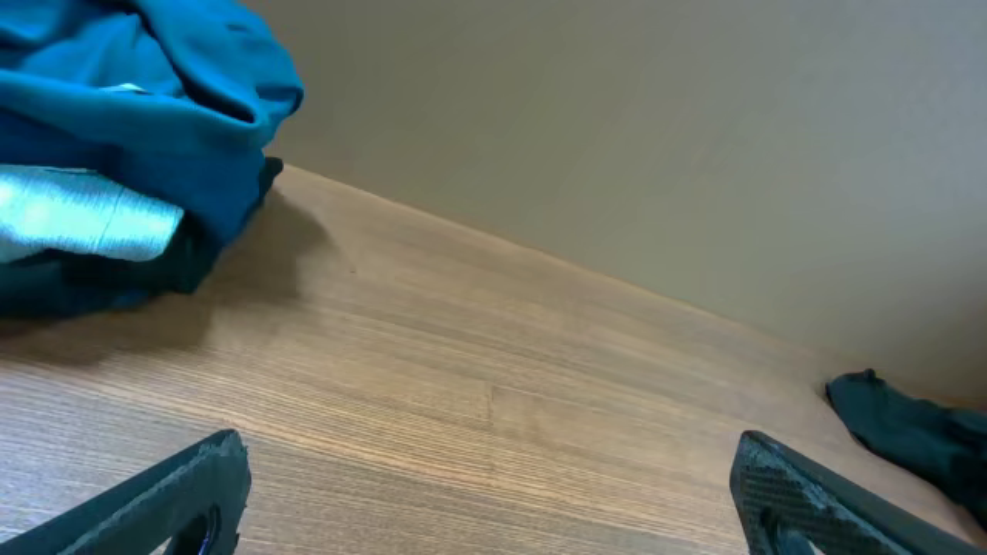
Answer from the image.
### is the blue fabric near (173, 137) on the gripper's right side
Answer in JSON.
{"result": false}

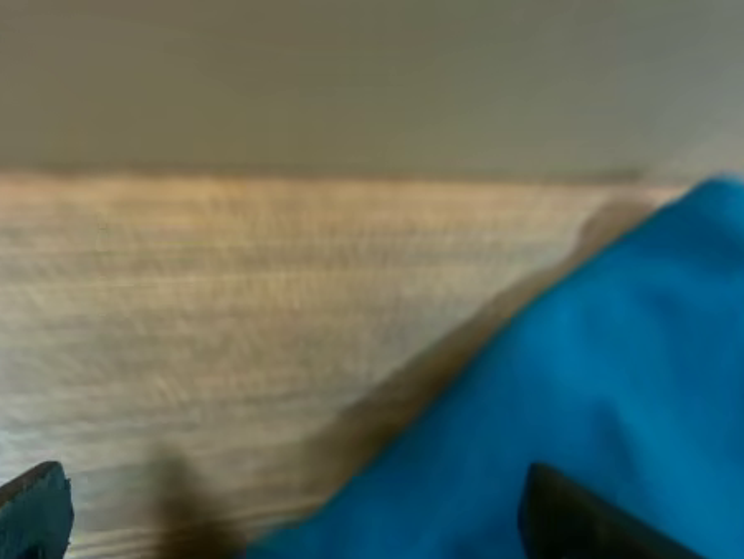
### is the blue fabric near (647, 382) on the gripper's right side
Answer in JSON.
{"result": true}

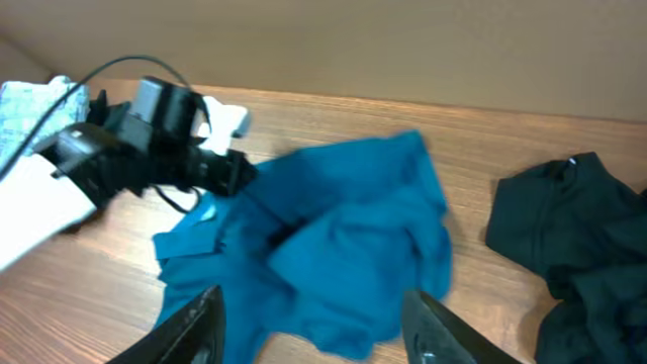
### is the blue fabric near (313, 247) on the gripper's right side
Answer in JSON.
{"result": false}

